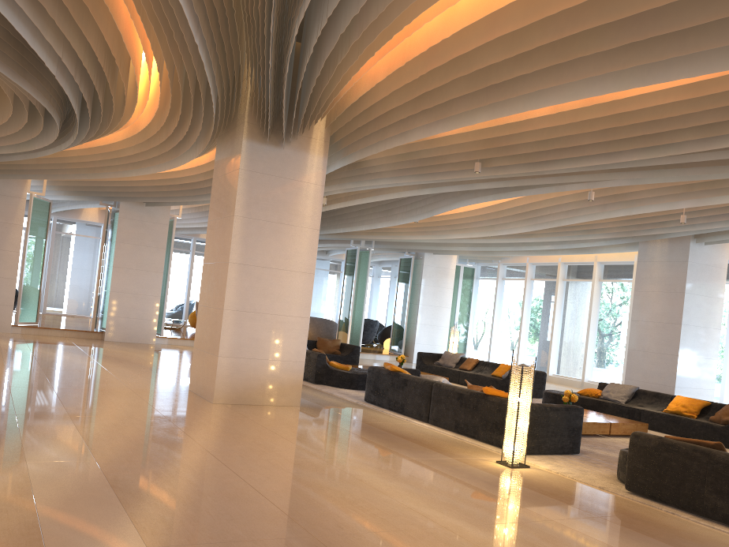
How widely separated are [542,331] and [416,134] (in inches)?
542

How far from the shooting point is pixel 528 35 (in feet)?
19.6

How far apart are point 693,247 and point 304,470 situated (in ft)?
35.2

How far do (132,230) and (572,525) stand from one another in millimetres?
15157

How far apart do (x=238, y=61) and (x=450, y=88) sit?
2.53 metres

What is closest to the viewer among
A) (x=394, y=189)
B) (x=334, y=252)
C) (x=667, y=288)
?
(x=394, y=189)

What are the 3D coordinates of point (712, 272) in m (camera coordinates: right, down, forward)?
(7.08, -0.02, 14.06)

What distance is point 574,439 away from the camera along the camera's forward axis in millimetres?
8060

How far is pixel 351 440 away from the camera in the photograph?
7640mm

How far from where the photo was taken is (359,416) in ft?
31.0

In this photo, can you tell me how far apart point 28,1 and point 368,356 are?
1652cm

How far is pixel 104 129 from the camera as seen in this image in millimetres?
11002

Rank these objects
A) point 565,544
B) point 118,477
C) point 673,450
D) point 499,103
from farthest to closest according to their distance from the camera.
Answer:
point 499,103, point 673,450, point 118,477, point 565,544

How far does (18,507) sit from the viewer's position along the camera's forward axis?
424cm

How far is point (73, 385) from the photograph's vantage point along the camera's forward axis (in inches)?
375

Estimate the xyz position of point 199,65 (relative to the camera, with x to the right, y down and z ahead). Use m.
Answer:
(-1.67, -2.09, 7.21)

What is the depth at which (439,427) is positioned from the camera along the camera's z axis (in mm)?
9124

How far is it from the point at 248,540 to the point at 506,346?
61.8ft

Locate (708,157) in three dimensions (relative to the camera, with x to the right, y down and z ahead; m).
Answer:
(3.80, -1.28, 7.72)

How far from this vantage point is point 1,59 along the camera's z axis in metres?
7.44

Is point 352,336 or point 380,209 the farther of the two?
point 352,336

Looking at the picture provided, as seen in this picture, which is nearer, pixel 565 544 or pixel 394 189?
pixel 565 544

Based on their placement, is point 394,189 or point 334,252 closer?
point 394,189
